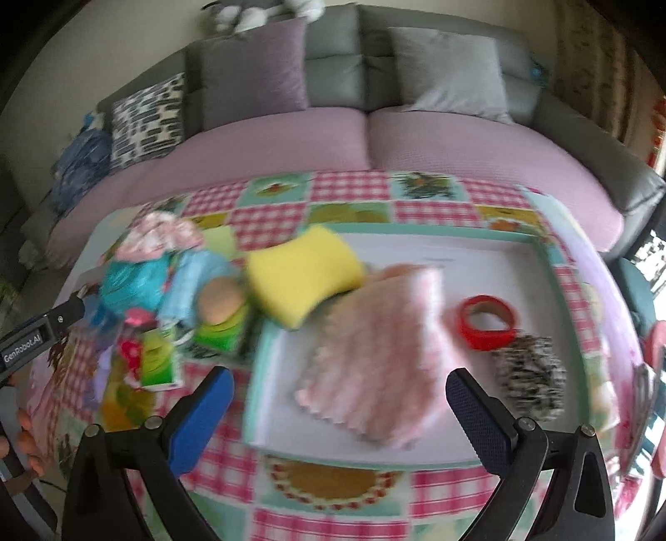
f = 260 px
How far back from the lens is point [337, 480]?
16.3 cm
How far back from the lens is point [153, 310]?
22.3 cm
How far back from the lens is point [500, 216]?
31.3 cm
